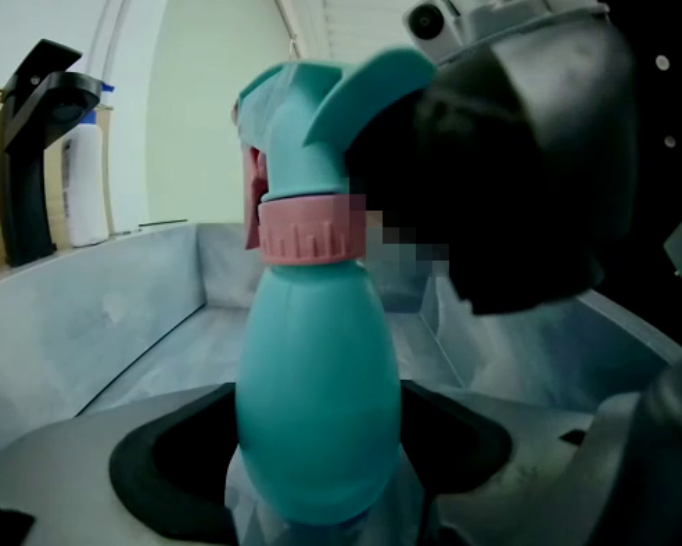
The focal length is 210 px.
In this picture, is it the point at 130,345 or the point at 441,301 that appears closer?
the point at 130,345

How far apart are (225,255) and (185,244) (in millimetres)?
59

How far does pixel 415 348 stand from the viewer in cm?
23.8

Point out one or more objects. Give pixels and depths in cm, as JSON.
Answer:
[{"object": "teal spray bottle", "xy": [318, 385], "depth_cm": 5.0}]

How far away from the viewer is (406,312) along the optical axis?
31.1cm

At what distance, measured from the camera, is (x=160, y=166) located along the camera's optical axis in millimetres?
300

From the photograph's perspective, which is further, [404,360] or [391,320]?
[391,320]

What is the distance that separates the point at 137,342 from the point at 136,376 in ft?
0.126

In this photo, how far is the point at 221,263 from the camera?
281mm

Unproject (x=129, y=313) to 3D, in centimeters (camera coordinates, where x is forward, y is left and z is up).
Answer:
(15.0, 21.5, -4.1)

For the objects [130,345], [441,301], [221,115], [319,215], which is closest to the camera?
[319,215]

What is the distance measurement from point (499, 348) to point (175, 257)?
0.360m

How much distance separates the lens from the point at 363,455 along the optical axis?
0.179 feet

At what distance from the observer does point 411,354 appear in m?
0.228

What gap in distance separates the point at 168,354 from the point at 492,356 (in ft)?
1.056

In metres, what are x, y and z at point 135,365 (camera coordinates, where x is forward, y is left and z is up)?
(0.149, 0.216, -0.098)

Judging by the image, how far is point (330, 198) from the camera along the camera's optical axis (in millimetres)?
50

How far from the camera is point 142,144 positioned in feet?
0.804
